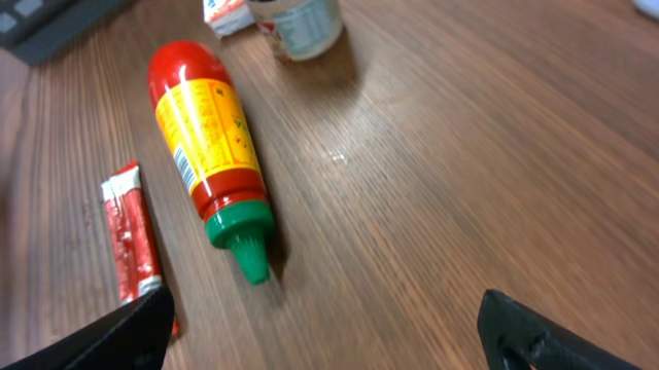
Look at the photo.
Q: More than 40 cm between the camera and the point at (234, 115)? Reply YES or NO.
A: NO
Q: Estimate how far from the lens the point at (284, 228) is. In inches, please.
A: roughly 8.6 in
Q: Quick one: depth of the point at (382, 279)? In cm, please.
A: roughly 18.6 cm
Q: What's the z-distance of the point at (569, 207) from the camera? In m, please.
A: roughly 0.175 m
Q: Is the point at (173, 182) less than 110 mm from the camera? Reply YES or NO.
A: NO
